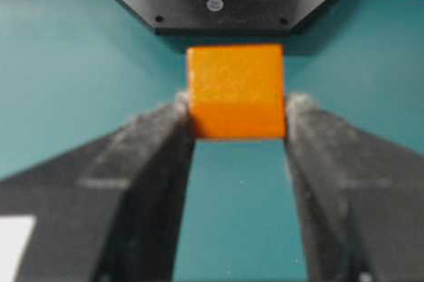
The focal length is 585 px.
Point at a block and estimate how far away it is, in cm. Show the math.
Pixel: (235, 90)
Edges: (189, 94), (284, 90)
Apparent size = sqrt((284 - 189)^2 + (94 - 90)^2) = 95 px
Physical size ≈ 2.5 cm
Distance = focal length * physical size / apparent size = 585 * 2.5 / 95 = 15.4 cm
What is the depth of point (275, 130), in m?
0.153
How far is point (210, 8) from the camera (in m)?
0.345
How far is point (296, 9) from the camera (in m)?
0.349
